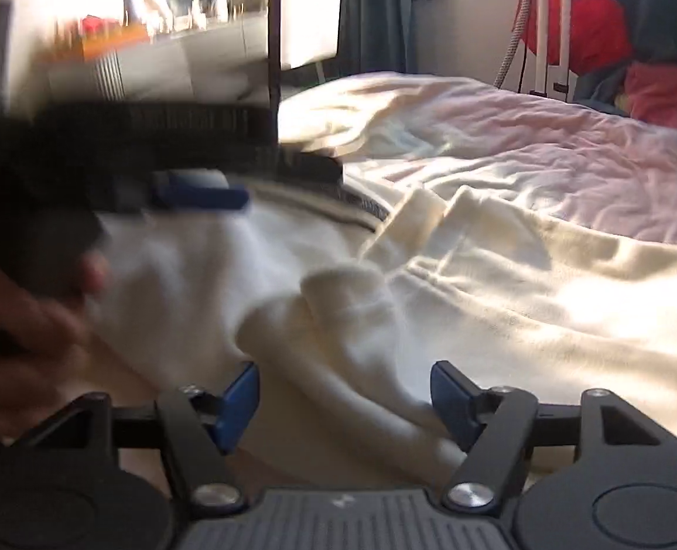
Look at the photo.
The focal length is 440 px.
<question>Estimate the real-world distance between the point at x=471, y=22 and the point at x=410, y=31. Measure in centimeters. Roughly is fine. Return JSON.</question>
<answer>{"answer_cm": 27}</answer>
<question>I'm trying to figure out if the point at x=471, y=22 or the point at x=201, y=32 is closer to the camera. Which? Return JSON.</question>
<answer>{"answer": "point at x=201, y=32"}</answer>
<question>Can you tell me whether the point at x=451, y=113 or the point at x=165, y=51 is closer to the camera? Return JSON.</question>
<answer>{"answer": "point at x=451, y=113"}</answer>
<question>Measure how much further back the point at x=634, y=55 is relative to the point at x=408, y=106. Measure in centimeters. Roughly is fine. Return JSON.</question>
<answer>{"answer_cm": 48}</answer>
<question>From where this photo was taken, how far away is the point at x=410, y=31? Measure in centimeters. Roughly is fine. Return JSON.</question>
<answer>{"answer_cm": 166}</answer>
